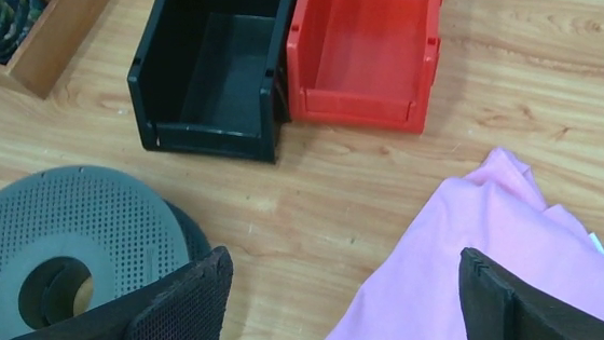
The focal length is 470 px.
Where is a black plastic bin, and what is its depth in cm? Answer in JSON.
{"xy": [208, 67], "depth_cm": 46.4}
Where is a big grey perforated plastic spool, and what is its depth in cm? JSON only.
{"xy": [81, 213], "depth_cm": 35.1}
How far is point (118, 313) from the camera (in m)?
0.091
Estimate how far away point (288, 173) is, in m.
0.428
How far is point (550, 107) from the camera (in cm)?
44.0
